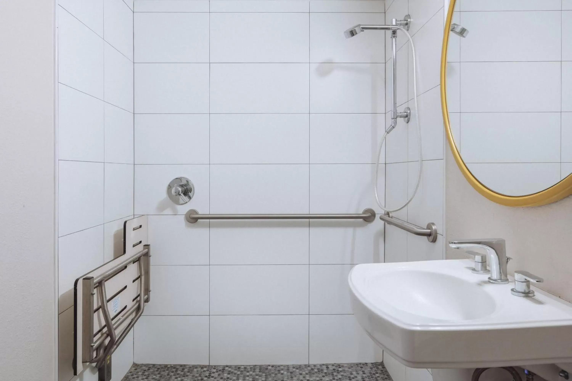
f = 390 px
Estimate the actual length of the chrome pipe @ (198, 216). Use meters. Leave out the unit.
1.1
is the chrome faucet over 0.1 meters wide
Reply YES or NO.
YES.
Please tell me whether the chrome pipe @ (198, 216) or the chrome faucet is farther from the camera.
chrome pipe
